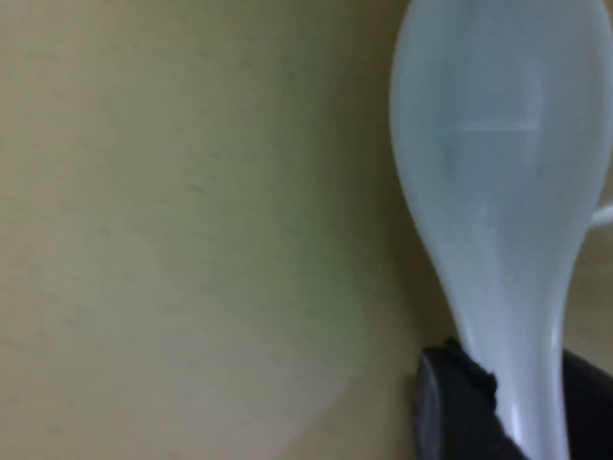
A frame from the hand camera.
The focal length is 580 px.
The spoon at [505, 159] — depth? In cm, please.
Seen from the camera, the spoon at [505, 159] lies at a depth of 13.4 centimeters.
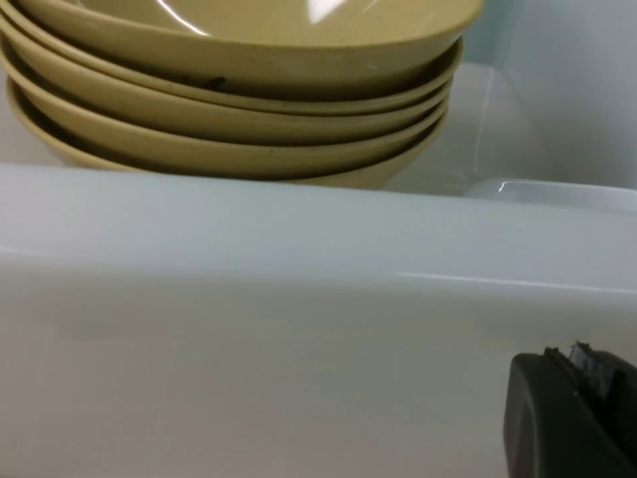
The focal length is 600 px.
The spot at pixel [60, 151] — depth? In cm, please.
Seen from the camera, the spot at pixel [60, 151] lies at a depth of 23.8 centimeters.
